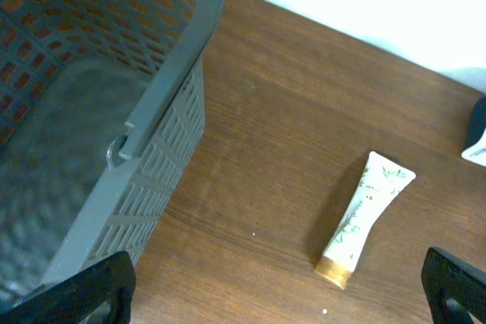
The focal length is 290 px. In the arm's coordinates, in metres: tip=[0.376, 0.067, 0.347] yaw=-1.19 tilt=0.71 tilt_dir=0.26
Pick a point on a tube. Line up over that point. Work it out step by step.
Tube: at (363, 219)
Spot straight below the gripper: (255, 243)
Gap right in the picture ≈ 0.157 m
Gap up in the picture ≈ 0.036 m
Picture right, in the arm's axes = (cos(yaw), sin(yaw)) = (cos(-1.19), sin(-1.19)) = (0.372, -0.928)
Picture up, in the arm's axes = (-sin(yaw), cos(yaw)) = (0.928, 0.372)
Move = gap right × picture right + gap up × picture up = 0.157 × (0.372, -0.928) + 0.036 × (0.928, 0.372) = (0.092, -0.132) m
New position = tip + move = (0.376, 0.067) + (0.092, -0.132) = (0.468, -0.065) m
Distance to move = √(0.092² + (-0.132)²) = 0.161 m
Lined up before the move (within 0.02 m)? 0.161 ≥ 0.02, so no
